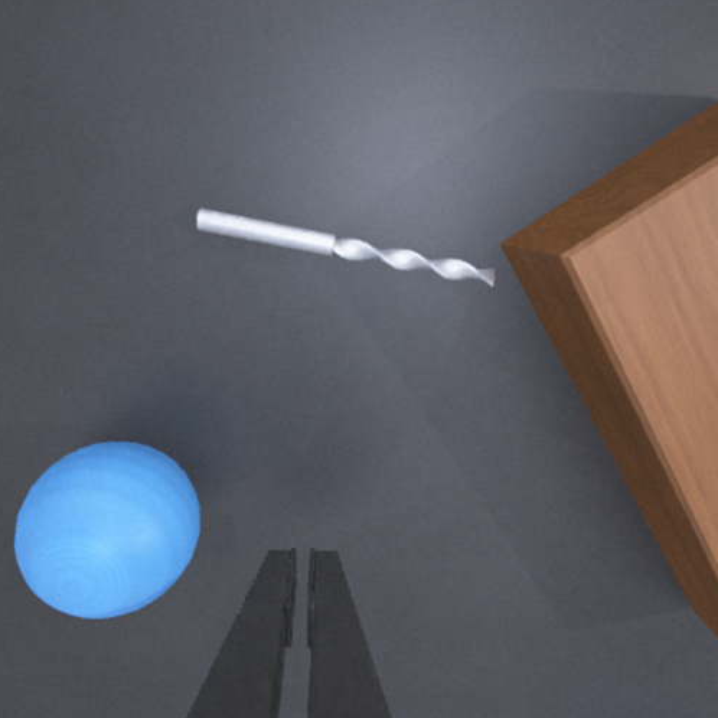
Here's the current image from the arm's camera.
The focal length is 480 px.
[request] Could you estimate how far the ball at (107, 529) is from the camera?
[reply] Approximately 9.6 centimeters.
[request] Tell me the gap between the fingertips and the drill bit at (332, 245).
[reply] Approximately 7.9 centimeters.
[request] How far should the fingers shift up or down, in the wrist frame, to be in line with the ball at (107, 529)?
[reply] 2.5 centimeters up.
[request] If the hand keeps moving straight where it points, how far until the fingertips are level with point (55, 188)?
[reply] Approximately 1.9 centimeters.
